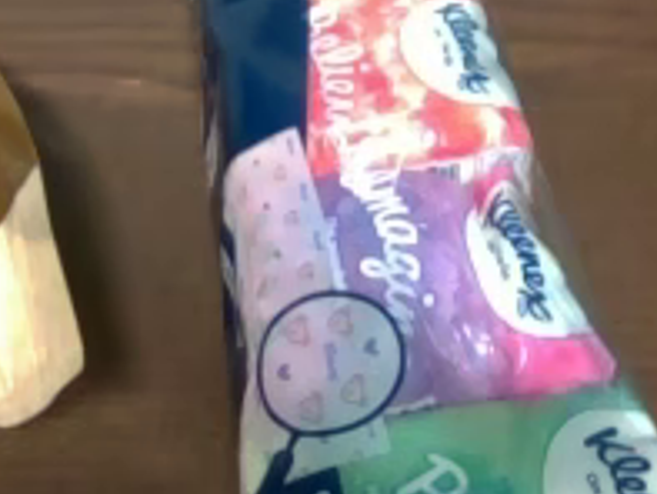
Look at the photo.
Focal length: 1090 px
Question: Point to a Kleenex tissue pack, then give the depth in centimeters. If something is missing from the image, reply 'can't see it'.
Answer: (x=438, y=268), 20.1 centimetres

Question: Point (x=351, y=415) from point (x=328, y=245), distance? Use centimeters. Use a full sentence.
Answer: As the crow flies, point (x=351, y=415) to point (x=328, y=245) is 3.4 centimetres.

